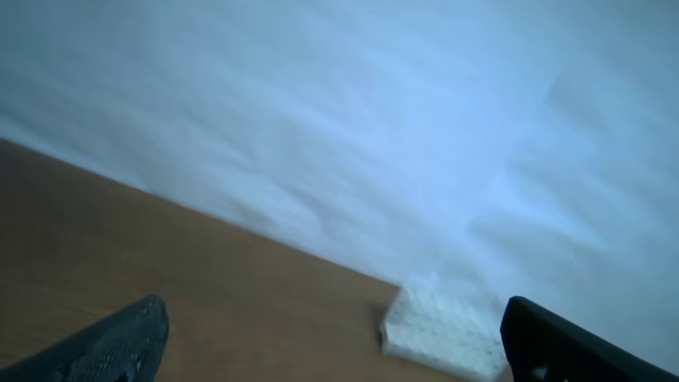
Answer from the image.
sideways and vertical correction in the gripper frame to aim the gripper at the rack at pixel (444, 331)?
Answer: 5.4 in right and 12.4 in down
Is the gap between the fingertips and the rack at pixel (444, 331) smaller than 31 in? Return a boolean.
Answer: True
